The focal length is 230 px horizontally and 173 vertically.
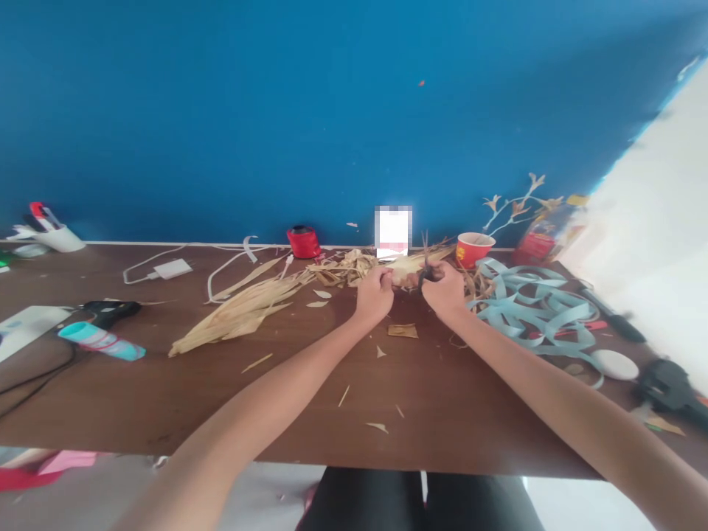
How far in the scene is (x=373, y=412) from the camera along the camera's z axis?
281mm

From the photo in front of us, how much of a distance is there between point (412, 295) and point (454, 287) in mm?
109

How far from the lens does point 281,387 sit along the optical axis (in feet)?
0.935

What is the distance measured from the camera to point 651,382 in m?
0.261

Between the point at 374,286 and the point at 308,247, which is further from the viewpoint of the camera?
the point at 308,247

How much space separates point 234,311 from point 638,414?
0.583 m

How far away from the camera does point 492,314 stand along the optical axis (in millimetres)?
378

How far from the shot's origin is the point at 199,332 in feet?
1.268

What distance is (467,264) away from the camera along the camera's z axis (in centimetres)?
48.5

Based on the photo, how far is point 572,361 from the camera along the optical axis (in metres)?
0.313

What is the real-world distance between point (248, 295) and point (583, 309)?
56.9 centimetres

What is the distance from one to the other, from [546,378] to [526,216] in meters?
0.396

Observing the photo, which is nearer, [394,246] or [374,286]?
[374,286]

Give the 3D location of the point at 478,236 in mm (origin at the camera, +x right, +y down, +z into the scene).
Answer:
(272, -83, 478)

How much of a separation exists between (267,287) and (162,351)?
193 millimetres

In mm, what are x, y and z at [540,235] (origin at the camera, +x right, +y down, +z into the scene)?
(372, -79, 423)

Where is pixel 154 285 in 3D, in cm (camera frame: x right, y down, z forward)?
(-40.8, 5.3, 52.0)

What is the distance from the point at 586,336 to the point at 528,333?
0.275 ft

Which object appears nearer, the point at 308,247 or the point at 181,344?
the point at 181,344

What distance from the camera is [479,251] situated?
46.4 cm

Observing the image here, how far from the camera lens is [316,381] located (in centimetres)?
30.3
